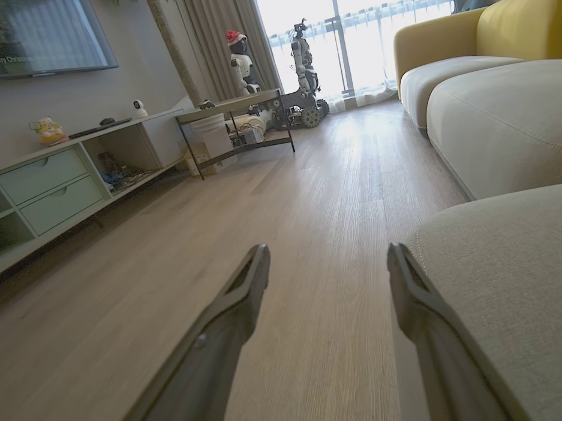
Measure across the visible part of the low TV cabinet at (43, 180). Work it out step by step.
Physical size ≈ 36.7 cm
Edge pixels: (28, 155), (73, 226)
Apparent size = √((73 - 28)² + (226 - 155)²) = 84 px
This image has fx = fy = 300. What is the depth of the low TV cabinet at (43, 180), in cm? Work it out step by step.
Depth = focal length × physical size / apparent size = 300 × 36.7 / 84 = 131.1 cm
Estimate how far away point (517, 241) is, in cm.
26.1
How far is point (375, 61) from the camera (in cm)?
333.5
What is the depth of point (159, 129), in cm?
198.5
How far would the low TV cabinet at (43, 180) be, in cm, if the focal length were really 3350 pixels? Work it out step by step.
Depth = focal length × physical size / apparent size = 3350 × 36.7 / 84 = 1463.6 cm
